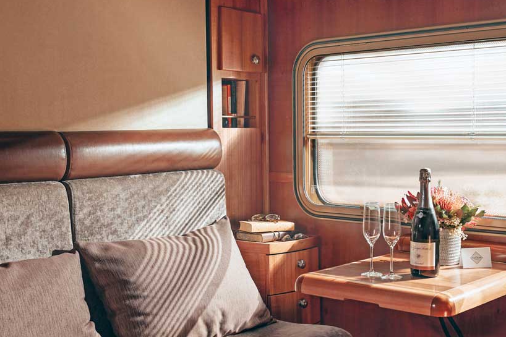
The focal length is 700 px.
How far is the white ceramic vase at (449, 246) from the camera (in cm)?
292.4
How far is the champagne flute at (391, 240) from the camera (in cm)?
275.4
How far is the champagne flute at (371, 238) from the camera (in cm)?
278.5
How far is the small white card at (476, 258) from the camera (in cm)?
293.6
